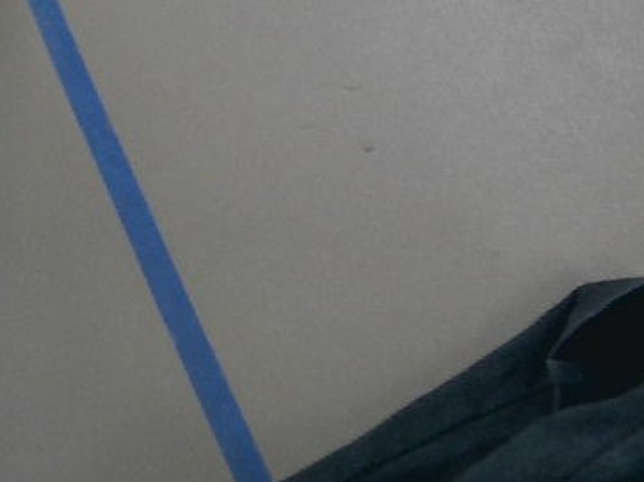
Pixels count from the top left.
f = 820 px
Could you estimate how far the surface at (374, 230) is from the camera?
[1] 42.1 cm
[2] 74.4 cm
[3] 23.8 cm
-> 3
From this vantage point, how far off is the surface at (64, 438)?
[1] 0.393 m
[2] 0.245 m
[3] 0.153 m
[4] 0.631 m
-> 2
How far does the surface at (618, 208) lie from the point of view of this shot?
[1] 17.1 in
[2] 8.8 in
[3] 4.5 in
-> 2
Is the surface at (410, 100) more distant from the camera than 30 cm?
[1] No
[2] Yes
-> 1
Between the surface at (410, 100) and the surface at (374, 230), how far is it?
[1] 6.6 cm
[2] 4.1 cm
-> 2
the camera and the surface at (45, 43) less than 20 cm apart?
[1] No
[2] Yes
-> 1
